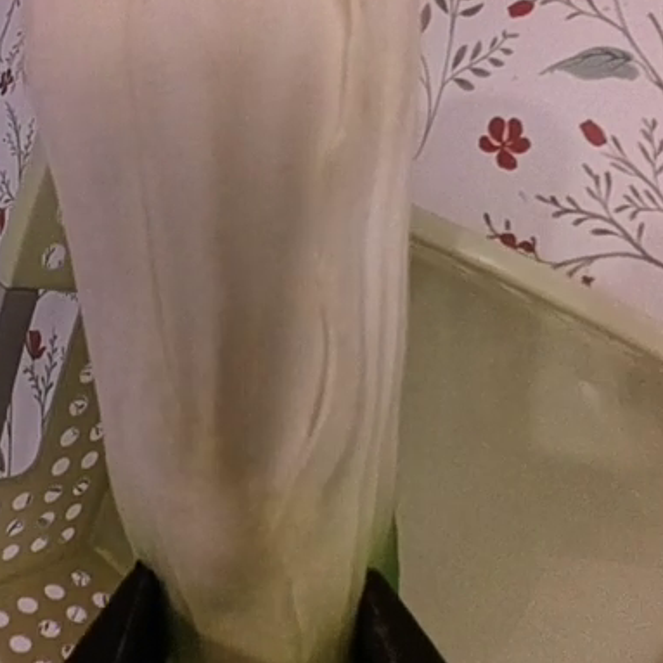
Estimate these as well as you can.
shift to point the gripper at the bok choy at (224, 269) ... Left by 4 millimeters / up by 60 millimeters
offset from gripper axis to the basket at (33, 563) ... Left by 99 millimeters / down by 121 millimeters
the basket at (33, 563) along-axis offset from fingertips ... 96 millimeters
